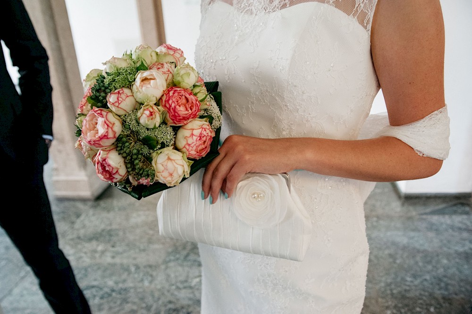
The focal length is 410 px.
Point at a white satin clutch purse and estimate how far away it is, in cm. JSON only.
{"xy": [239, 217], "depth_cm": 66.1}
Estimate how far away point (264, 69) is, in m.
0.703
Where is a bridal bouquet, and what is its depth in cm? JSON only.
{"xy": [148, 120], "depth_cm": 54.5}
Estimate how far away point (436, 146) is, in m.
0.680
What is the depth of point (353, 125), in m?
0.747
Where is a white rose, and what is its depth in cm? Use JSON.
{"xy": [260, 200], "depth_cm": 65.0}
